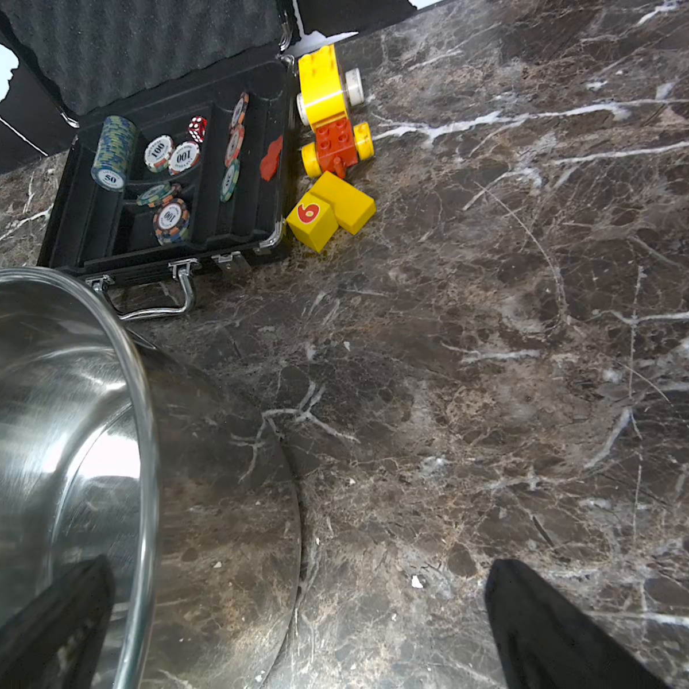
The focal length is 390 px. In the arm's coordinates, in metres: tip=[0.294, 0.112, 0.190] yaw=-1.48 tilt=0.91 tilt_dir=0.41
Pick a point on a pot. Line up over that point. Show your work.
Pot: at (22, 446)
Going straight down, the gripper lands at: (400, 542)
Error right in the picture ~ -0.272 m
Error up in the picture ~ 0.061 m
Picture right, in the arm's axes = (cos(yaw), sin(yaw)) = (cos(-1.48), sin(-1.48)) = (0.091, -0.996)
Picture up, in the arm's axes = (-sin(yaw), cos(yaw)) = (0.996, 0.091)
Move = error right * picture right + error up * picture up = -0.272 * (0.091, -0.996) + 0.061 * (0.996, 0.091) = (0.036, 0.276) m
New position = tip + move = (0.294, 0.112) + (0.036, 0.276) = (0.330, 0.388) m
Distance to move = sqrt(0.036**2 + 0.276**2) = 0.278 m
Lined up to begin with (within 0.02 m)? 0.278 >= 0.02, so no
